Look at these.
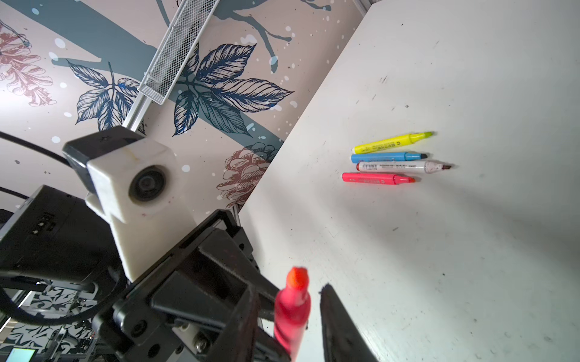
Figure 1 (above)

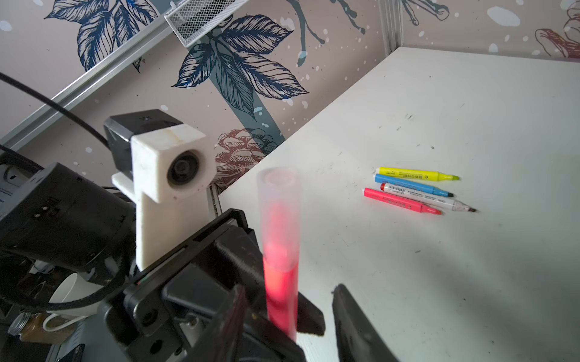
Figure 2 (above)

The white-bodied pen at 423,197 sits 314 mm from the gripper's fingertips.
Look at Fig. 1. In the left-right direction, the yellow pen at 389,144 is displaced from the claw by 159 mm right.
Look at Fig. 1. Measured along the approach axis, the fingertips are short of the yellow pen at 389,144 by 243 mm.
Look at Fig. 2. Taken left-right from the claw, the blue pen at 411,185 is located 211 mm right.
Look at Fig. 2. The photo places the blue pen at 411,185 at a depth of 346 mm.
